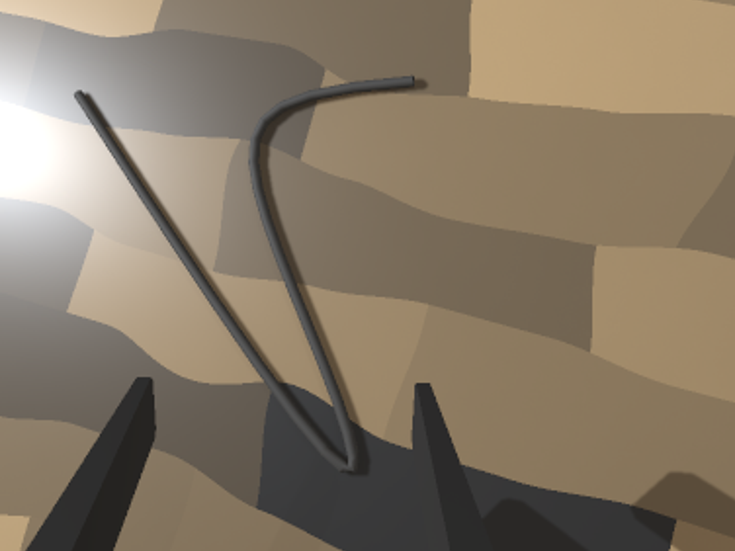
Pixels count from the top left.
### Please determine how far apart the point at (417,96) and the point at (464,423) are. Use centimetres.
The straight-line distance between the point at (417,96) and the point at (464,423) is 10.1 centimetres.

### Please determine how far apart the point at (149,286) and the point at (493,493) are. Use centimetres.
The straight-line distance between the point at (149,286) and the point at (493,493) is 12.8 centimetres.

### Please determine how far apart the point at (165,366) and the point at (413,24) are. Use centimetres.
The straight-line distance between the point at (165,366) and the point at (413,24) is 13.8 centimetres.

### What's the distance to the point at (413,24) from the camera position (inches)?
Looking through the camera, the point at (413,24) is about 9.5 inches away.

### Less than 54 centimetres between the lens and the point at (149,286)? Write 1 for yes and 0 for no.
1

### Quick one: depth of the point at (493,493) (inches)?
In this image, the depth of the point at (493,493) is roughly 8.8 inches.

